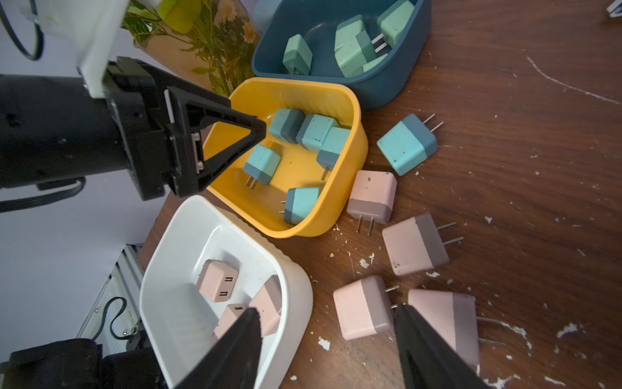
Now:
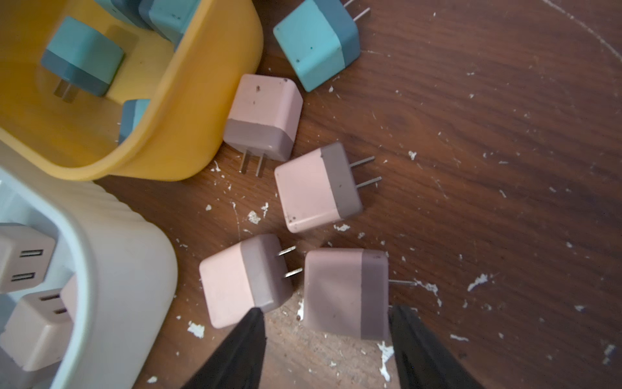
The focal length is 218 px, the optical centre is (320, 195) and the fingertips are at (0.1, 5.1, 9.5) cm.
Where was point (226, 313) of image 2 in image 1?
[353, 329]
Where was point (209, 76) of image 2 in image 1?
[344, 177]
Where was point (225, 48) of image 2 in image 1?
[352, 161]
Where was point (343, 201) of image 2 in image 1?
[434, 254]
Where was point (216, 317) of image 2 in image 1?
[345, 331]
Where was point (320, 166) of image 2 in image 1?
[415, 229]
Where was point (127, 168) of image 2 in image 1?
[302, 231]
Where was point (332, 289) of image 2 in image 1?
[430, 319]
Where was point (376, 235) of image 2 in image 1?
[463, 282]
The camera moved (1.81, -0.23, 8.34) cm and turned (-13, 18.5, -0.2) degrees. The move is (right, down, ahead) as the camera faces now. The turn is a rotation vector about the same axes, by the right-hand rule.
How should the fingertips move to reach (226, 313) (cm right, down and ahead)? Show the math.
Same point in image 1: (353, 329)
Lens distortion: small
Without the rotation = (353, 329) rotated by (13, -18.5, 0.2) degrees = (282, 268)
Shift in x = 282 − 226 = 56 px
Pixels from centre = 282 − 320 = -38 px
Depth = (focal length × move right − pixels from centre × move ahead) / shift = (218 × 1.81 − (-38) × 8.34) / 56 = (394.58 − (-316.92)) / 56 = 711.5 / 56 = 12.7 cm
Right of the camera ≈ -5.5 cm
Down from the camera ≈ 6.4 cm
Offset = (right, down, depth) − fingertips = (-5.5, 6.4, 12.7) − (0.1, 5.1, 9.5) = (-5.6, 1.3, 3.2) cm
Is that point where the fingertips would close? no
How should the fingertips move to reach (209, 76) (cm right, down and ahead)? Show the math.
Same point in image 1: (344, 177)
Lens distortion: small
Without the rotation = (344, 177) rotated by (13, -18.5, 0.2) degrees = (272, 124)
Shift in x = 272 − 209 = 63 px
Pixels from centre = 272 − 320 = -48 px
Depth = (focal length × move right − pixels from centre × move ahead) / shift = (218 × 1.81 − (-48) × 8.34) / 63 = (394.58 − (-400.32)) / 63 = 794.9 / 63 = 12.6 cm
Right of the camera ≈ -6.5 cm
Down from the camera ≈ -6.5 cm
Offset = (right, down, depth) − fingertips = (-6.5, -6.5, 12.6) − (0.1, 5.1, 9.5) = (-6.6, -11.6, 3.1) cm
Is that point where the fingertips would close? no
